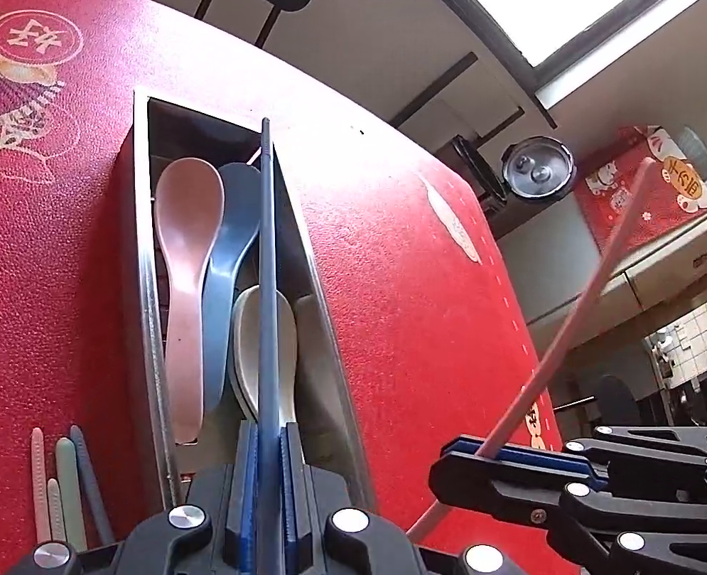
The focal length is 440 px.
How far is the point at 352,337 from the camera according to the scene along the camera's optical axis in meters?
0.283

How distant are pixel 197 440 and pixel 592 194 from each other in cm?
187.3

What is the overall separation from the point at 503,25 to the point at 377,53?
56.8 centimetres

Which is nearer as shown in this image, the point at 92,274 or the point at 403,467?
the point at 92,274

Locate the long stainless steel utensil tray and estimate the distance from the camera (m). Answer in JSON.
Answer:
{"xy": [142, 290], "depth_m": 0.143}

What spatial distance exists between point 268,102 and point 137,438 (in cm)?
31.2

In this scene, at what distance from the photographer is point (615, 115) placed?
154.0cm

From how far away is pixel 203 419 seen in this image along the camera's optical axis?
165 mm

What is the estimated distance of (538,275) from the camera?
5.723 feet

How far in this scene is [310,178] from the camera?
1.123 ft

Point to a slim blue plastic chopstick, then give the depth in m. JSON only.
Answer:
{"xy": [267, 303], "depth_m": 0.144}

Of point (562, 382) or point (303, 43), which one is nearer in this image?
point (303, 43)

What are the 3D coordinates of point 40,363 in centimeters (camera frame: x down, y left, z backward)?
(2.8, 12.0, -13.7)

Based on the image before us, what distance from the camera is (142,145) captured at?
17.7 cm

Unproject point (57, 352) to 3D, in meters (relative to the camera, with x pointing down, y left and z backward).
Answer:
(0.025, 0.117, -0.144)

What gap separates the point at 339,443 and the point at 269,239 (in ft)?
0.315

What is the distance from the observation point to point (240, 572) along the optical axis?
65mm

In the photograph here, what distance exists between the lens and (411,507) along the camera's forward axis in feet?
0.810

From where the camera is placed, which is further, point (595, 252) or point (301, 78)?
point (595, 252)
